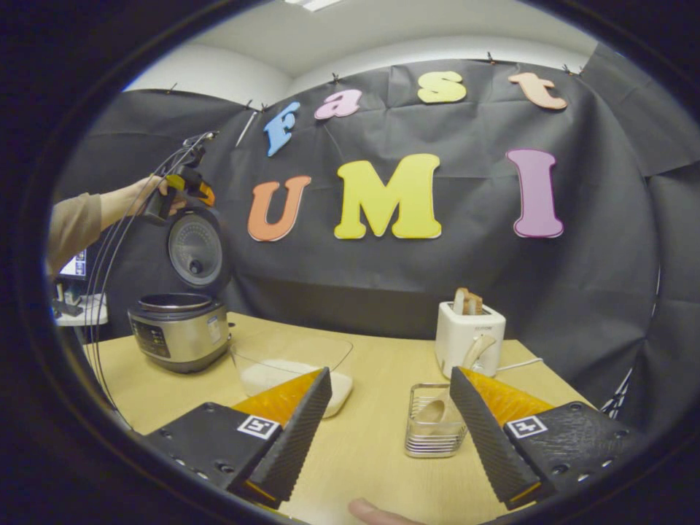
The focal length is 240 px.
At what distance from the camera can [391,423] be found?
29.1cm

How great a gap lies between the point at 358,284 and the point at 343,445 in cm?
56.1

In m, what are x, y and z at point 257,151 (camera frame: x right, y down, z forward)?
(-0.518, -0.684, 1.100)

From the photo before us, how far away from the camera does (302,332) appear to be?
2.555 feet

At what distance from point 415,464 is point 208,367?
1.633ft

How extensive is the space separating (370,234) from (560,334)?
2.273 ft

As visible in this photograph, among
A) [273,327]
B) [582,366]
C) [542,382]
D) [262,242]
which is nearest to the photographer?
[542,382]

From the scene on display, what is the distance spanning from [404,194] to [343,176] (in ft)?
0.812

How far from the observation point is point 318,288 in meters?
0.826

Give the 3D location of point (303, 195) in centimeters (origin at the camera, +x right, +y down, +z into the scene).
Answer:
(-18.5, -29.6, 89.5)

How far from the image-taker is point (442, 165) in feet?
2.124

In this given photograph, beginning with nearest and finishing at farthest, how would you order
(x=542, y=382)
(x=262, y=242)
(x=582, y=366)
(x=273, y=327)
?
(x=542, y=382) < (x=582, y=366) < (x=273, y=327) < (x=262, y=242)

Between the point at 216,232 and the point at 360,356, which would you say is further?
the point at 360,356

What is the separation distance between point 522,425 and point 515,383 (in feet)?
1.465

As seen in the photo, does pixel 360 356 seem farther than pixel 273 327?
No

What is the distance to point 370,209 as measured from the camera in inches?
29.67

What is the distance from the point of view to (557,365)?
0.444 m

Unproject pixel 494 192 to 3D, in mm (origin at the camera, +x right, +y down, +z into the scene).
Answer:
(392, -234, 557)

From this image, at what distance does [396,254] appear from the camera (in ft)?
2.317

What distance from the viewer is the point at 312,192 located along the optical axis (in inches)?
34.58

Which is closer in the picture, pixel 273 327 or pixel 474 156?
pixel 474 156

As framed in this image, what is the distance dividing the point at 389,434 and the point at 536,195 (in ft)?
2.362

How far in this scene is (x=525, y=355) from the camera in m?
0.460
